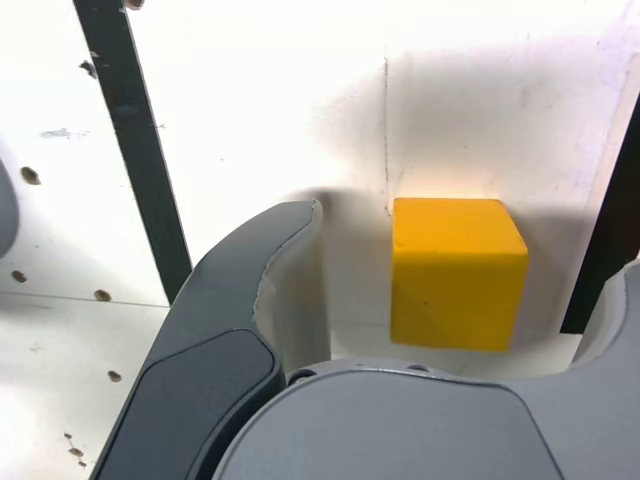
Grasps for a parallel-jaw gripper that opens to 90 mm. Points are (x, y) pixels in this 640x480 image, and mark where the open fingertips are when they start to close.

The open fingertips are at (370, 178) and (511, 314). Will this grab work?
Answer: Yes

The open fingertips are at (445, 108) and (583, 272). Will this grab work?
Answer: No

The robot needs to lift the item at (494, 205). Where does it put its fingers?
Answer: [[362, 253], [530, 257]]

